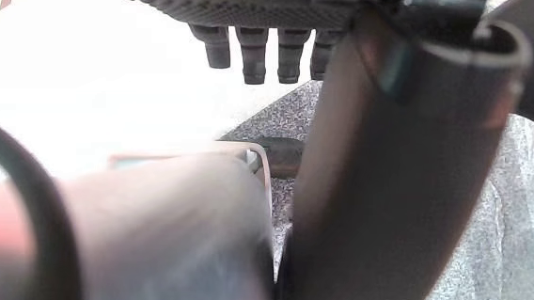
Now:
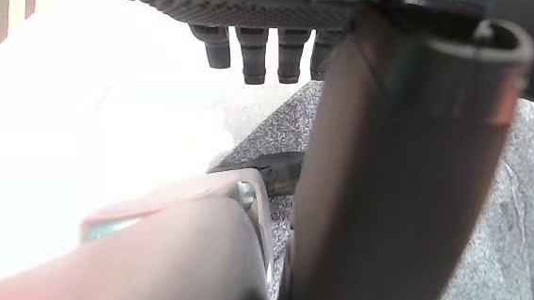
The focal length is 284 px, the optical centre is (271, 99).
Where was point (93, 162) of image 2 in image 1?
[101, 115]
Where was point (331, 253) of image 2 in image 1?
on the gripper
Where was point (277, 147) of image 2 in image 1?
[278, 131]
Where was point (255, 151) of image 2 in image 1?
[256, 132]
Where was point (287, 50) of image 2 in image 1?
on the gripper
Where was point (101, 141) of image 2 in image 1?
[112, 97]
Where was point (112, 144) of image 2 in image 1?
[122, 102]
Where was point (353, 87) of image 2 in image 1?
on the gripper
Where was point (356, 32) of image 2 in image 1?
on the gripper
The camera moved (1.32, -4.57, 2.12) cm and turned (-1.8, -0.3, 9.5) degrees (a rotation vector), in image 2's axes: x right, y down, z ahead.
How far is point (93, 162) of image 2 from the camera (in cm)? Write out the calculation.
In image 1: (101, 115)
Lens distortion: small
With the camera's turn undone = (101, 115) rotated by (1.8, 0.3, -9.5) degrees = (108, 134)
Shift in y = 134 - 162 = -28 px
Pixels from centre = 134 - 99 = 35 px
Depth = (focal length × move down - pixels from centre × move ahead) / shift = (284 × (-4.57) - 35 × 2.12) / (-28) = (-1297.88 - 74.2) / (-28) = -1372.08 / (-28) = 49.0 cm
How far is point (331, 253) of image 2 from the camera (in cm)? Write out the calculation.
In image 1: it moves with the camera, so can't triangulate
Depth by eye ≈ 7.0 cm
